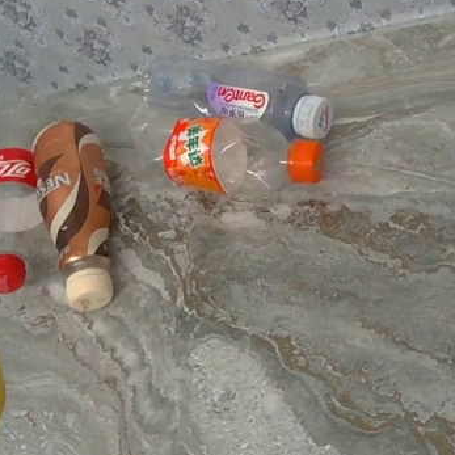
Which direction and how far sideways to align the fingertips with the purple label at column 240, row 98?
Answer:
Close to 0.6 centimeters left.
Along the approach direction, how far is the purple label at column 240, row 98 past the fingertips?
Answer:
I'd say 31.3 centimeters.
